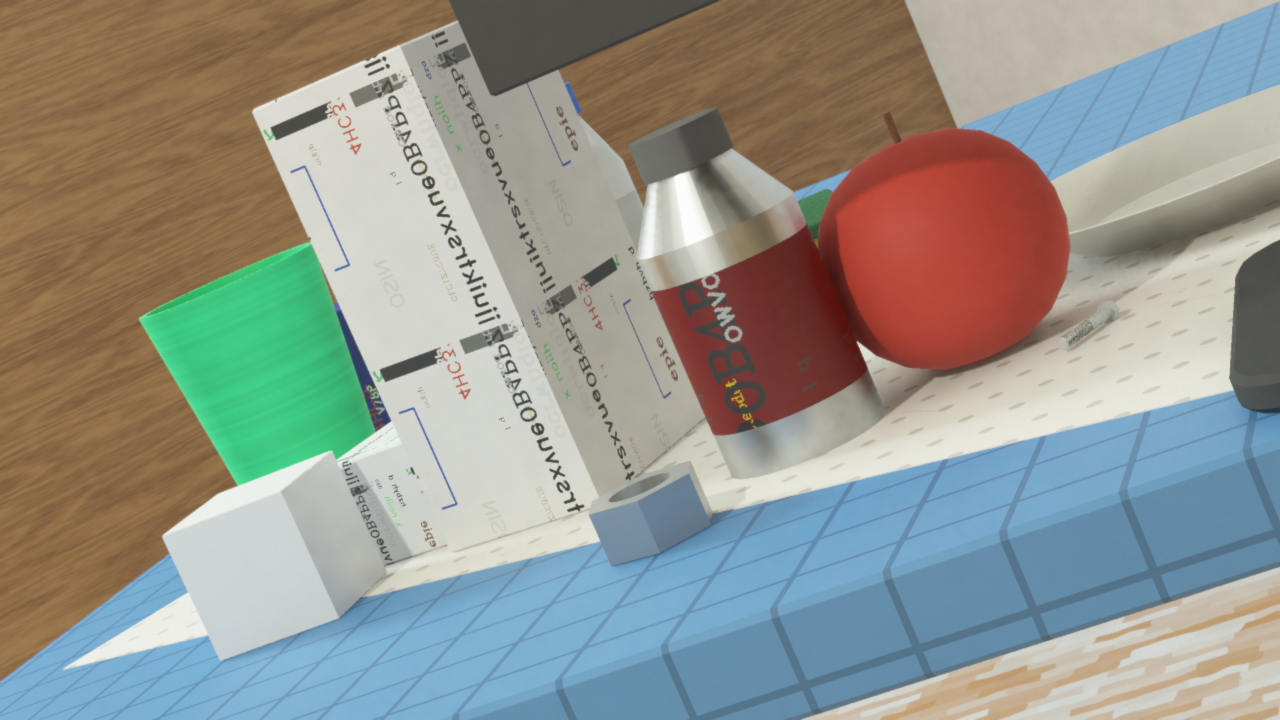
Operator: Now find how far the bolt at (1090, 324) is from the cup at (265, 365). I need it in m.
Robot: 0.355
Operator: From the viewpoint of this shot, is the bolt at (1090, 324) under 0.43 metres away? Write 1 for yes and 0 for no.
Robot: 0
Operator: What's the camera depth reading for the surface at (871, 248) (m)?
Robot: 0.825
